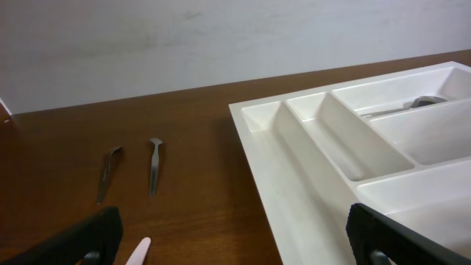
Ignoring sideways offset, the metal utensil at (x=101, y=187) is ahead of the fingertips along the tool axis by 8.1 in.
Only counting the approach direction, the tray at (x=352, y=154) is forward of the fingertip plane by 9.2 in.
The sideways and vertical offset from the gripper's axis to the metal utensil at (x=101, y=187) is 7.8 in to the left and 6.0 in down.
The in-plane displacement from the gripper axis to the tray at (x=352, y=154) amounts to 6.8 in to the right and 4.5 in down.
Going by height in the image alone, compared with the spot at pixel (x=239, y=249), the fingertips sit higher.
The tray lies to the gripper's right.
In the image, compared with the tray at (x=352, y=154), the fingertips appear lower.
